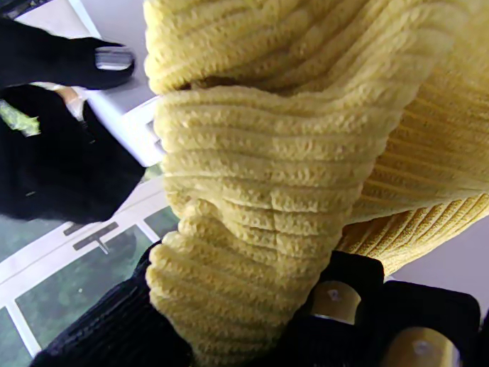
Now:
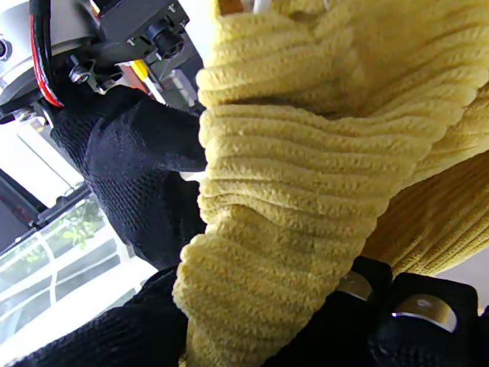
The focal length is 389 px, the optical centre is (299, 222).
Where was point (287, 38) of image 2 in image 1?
moved
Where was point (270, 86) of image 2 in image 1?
moved
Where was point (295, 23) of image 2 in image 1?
moved
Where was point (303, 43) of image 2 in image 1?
moved
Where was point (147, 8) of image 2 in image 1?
out of view
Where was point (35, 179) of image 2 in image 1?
out of view
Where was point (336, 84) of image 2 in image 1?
moved
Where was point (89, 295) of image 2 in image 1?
out of view
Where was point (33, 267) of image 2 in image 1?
out of view
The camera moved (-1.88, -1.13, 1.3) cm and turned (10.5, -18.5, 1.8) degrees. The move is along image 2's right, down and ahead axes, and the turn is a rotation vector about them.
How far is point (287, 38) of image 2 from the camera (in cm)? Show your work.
Match in image 1: it moved, so can't triangulate
Estimated depth ~ 8.9 cm
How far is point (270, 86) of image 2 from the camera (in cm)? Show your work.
Match in image 1: it moved, so can't triangulate
Estimated depth ~ 9.2 cm
